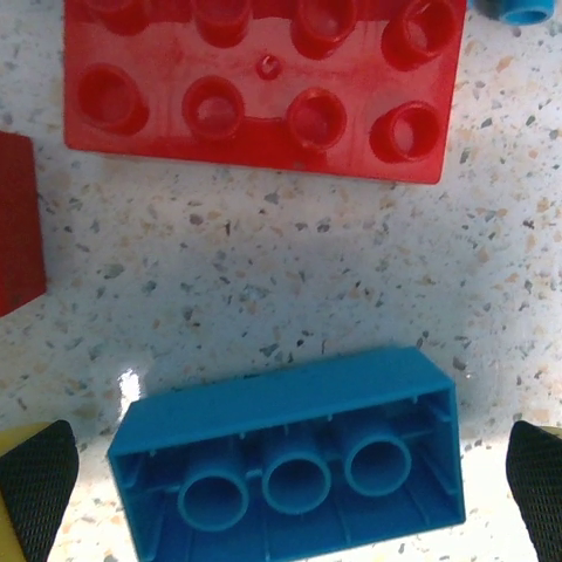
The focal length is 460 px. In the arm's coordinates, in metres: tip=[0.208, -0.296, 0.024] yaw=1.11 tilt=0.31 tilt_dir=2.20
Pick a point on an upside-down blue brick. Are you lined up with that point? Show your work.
Upside-down blue brick: pixel (286, 463)
Spot straight below the gripper: (291, 447)
Gap right in the image ≈ -0.001 m
Gap up in the image ≈ -0.004 m
Image right, in the arm's axes = (cos(yaw), sin(yaw)) = (cos(1.11), sin(1.11)) = (0.445, 0.896)
Image up, in the arm's axes = (-sin(yaw), cos(yaw)) = (-0.896, 0.445)
Move = gap right · image right + gap up · image up = -0.001 · (0.445, 0.896) + (-0.004) · (-0.896, 0.445) = (0.003, -0.003) m
Goal = tip + move = (0.208, -0.296) + (0.003, -0.003) = (0.211, -0.299) m
Distance to move = √(0.003² + (-0.003)²) = 0.004 m
Lined up (within 0.02 m)? 0.004 < 0.02, so yes
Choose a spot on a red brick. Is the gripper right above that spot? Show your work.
Red brick: pixel (264, 82)
Spot straight below the gripper: (291, 447)
Gap right in the image ≈ -0.005 m
Gap up in the image ≈ 0.068 m
Image right, in the arm's axes = (cos(yaw), sin(yaw)) = (cos(1.11), sin(1.11)) = (0.445, 0.896)
Image up, in the arm's axes = (-sin(yaw), cos(yaw)) = (-0.896, 0.445)
Move = gap right · image right + gap up · image up = -0.005 · (0.445, 0.896) + 0.068 · (-0.896, 0.445) = (-0.063, 0.026) m
Goal = tip + move = (0.208, -0.296) + (-0.063, 0.026) = (0.145, -0.270) m
Distance to move = √((-0.063)² + 0.026²) = 0.068 m
Lined up (within 0.02 m)? 0.068 ≥ 0.02, so no
